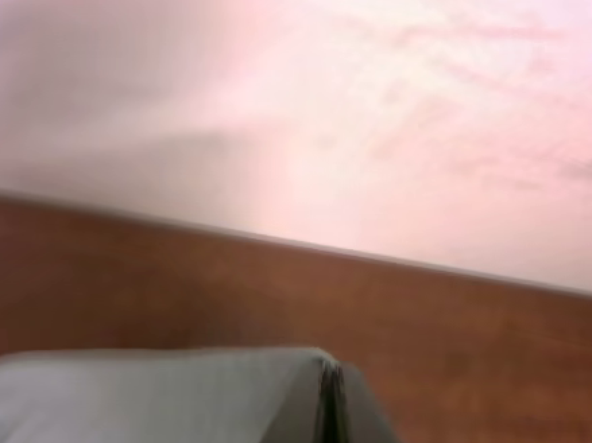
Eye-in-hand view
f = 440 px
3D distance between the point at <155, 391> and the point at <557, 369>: 269 millimeters
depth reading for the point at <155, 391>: 258 millimeters
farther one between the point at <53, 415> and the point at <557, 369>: the point at <557, 369>
